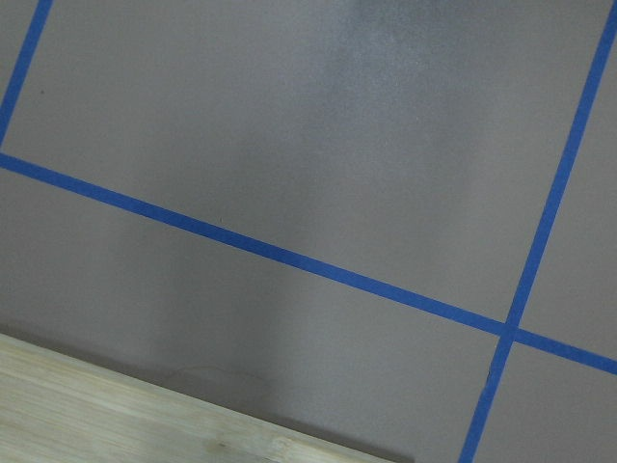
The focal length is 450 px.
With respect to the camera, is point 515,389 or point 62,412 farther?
point 515,389

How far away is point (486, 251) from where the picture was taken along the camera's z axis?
12.83 inches

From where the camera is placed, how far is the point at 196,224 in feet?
1.063

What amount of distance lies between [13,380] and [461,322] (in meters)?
0.317

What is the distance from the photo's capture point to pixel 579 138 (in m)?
0.327

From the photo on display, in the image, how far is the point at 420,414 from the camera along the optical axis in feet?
1.064

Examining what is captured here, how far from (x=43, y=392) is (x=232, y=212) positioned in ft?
0.584

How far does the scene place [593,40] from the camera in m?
0.328

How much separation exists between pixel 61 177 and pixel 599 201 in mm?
393

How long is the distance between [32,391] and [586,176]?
0.422 meters

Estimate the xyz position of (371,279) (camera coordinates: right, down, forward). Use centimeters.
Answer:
(4.5, 3.6, 32.5)

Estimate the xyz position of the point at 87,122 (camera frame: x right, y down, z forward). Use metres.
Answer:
(-0.162, -0.078, 0.324)

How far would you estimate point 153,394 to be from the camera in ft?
1.006

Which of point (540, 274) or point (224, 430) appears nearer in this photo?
point (224, 430)

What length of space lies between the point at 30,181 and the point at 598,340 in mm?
431

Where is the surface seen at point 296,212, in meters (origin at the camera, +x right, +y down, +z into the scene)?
(-0.010, -0.013, 0.325)

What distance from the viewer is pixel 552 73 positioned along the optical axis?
1.075 feet

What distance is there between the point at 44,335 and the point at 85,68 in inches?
7.70

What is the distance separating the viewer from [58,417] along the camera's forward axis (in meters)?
0.304

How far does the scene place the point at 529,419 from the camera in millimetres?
325
